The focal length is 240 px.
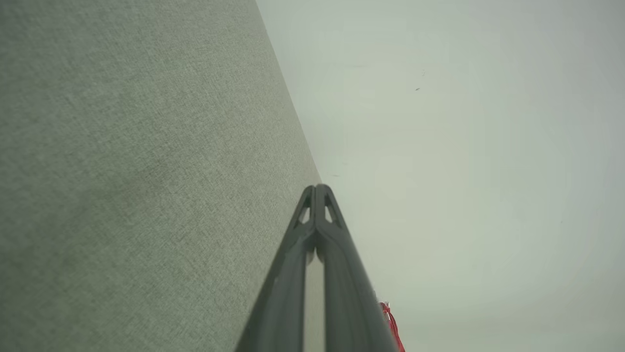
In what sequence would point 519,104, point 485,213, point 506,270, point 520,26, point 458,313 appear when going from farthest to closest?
point 458,313 > point 506,270 > point 485,213 > point 519,104 > point 520,26

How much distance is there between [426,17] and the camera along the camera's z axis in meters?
0.478

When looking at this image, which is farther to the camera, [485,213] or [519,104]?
[485,213]

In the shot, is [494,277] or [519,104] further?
[494,277]

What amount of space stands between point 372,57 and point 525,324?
1.123m

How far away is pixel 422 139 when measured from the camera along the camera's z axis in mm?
605

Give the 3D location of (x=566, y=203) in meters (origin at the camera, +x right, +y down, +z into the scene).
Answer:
(0.724, 0.050, 0.641)

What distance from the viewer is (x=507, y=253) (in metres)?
0.768

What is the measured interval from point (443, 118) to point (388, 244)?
1.404ft

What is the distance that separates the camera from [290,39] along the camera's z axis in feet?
1.682

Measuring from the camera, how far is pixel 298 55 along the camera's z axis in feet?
1.733

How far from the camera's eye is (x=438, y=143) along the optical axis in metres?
0.607

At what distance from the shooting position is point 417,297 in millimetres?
921

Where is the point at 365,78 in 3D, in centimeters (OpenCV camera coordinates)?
(12.0, -24.8, 54.3)

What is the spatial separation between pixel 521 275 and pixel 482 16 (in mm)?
851

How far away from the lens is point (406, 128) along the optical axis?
594 millimetres

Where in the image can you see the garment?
(393,325)

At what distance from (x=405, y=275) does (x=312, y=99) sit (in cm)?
69.7
